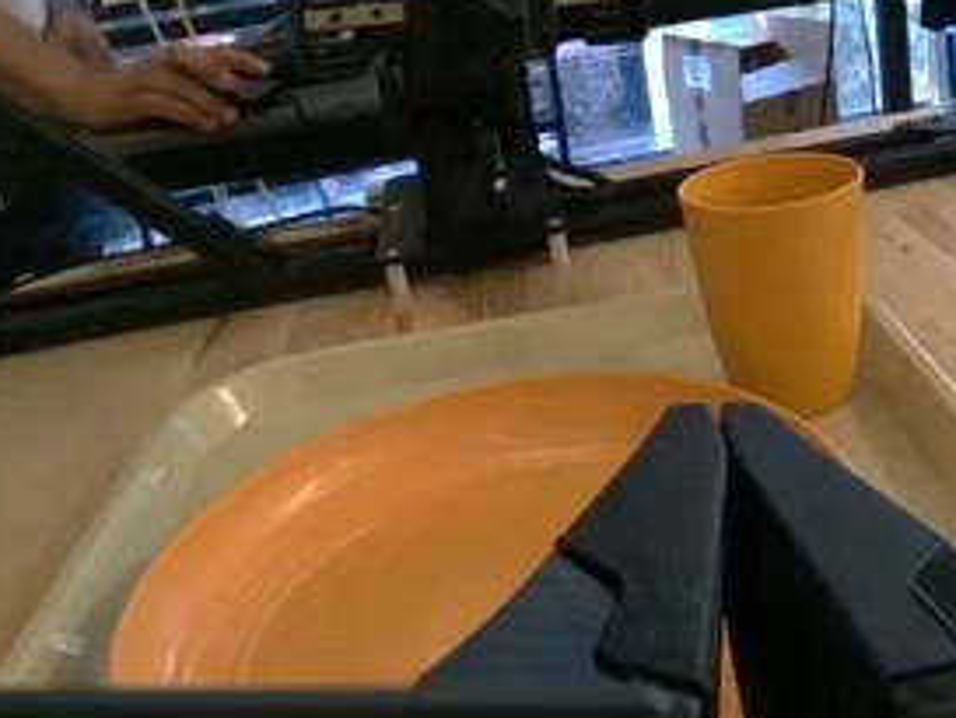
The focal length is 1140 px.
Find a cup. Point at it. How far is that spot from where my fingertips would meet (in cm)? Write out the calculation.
Where the fingertips would meet: pixel (727, 450), depth ≈ 10.9 cm
Cup: pixel (782, 341), depth ≈ 48.9 cm
Forward = object depth − fingertip depth = 48.9 − 10.9 = 38.0 cm
Right of the fingertips ≈ 6.1 cm
Down from the fingertips ≈ 1.8 cm
Distance = √(forward² + right² + down²) = √(38.0² + 6.1² + 1.8²) = 38.5 cm
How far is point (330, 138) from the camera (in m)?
1.07
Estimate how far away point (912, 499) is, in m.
0.43
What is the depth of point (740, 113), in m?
3.05
